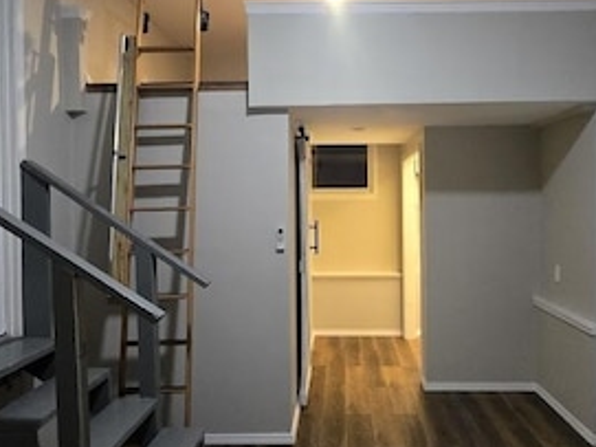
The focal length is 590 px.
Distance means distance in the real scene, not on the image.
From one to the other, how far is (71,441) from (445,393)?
3182mm

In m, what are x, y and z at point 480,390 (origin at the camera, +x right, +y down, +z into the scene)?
(1.46, 1.31, 4.57)

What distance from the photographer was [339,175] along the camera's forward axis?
6.62m

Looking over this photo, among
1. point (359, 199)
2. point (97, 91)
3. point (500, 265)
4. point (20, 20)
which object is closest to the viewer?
point (20, 20)

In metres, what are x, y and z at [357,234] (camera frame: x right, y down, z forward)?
(0.69, 0.11, 6.59)

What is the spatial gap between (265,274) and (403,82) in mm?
1431

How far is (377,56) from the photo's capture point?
11.3 ft

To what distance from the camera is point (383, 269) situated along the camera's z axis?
6623 millimetres

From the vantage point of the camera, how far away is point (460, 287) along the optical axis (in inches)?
181

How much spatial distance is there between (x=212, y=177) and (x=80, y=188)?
0.82 meters

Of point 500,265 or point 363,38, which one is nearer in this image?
point 363,38

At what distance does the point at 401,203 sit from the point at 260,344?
10.9ft

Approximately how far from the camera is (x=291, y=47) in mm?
3470

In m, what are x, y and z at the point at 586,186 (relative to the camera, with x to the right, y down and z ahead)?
(1.87, -0.25, 3.66)

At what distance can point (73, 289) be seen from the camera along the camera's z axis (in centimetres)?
215

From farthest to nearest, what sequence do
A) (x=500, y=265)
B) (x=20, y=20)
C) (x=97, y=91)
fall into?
(x=500, y=265) > (x=97, y=91) > (x=20, y=20)

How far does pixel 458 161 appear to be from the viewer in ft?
15.0

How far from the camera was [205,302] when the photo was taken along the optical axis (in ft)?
12.0

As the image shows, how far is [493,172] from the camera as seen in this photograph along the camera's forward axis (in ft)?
14.9

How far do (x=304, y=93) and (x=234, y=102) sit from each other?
0.44m

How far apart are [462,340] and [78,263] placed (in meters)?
3.35

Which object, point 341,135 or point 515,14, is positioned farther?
point 341,135

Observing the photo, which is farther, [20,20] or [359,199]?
[359,199]
